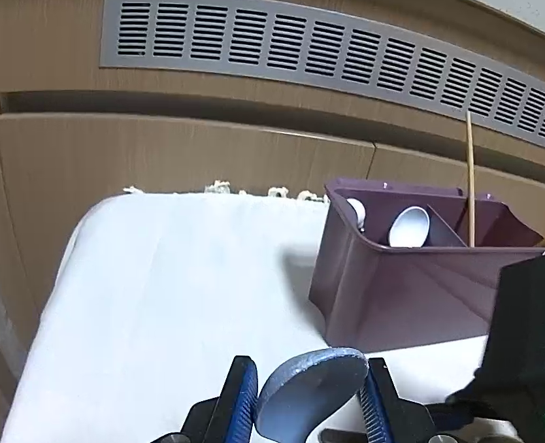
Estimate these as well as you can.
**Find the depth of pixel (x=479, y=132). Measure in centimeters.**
around 41.8 centimeters

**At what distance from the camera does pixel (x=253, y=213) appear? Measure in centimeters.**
around 43.4 centimeters

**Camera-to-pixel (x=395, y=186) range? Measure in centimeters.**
around 31.9 centimeters

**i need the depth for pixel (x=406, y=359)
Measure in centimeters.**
around 29.7 centimeters

